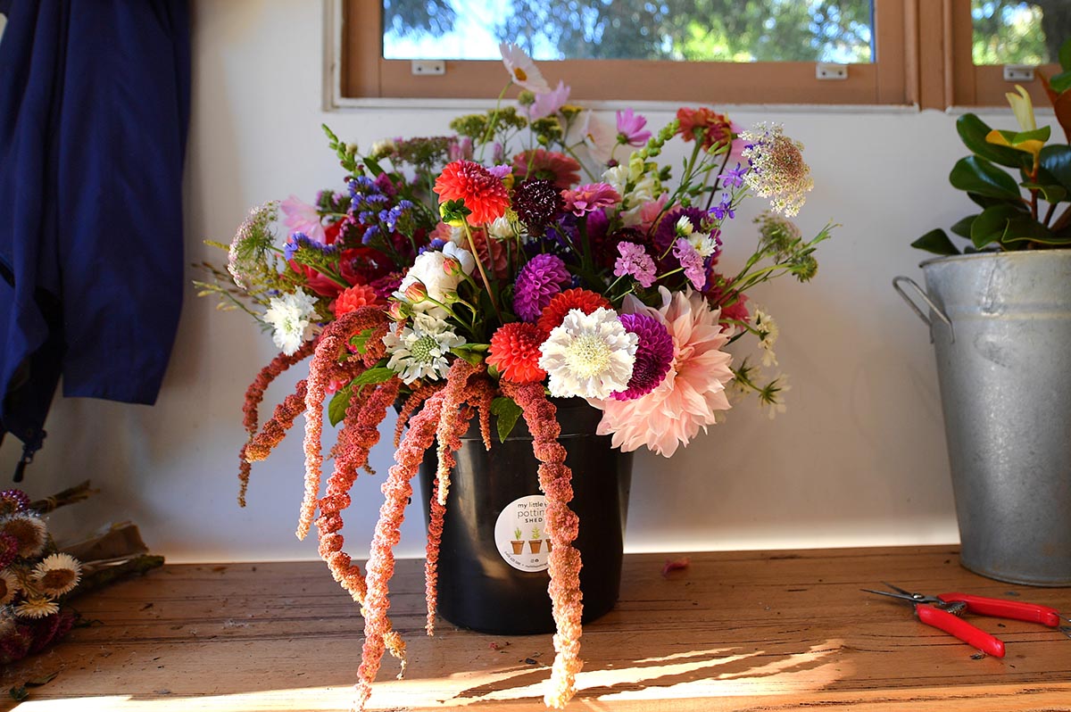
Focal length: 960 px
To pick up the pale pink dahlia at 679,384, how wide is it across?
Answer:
Best guess: 14.3 cm.
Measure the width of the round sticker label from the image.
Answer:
roughly 7.0 cm
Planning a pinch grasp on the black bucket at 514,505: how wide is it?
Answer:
23.0 cm or so.
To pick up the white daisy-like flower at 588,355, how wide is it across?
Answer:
Around 7.7 cm, I'd say.
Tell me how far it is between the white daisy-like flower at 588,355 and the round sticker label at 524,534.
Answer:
Straight line: 22.2 cm.
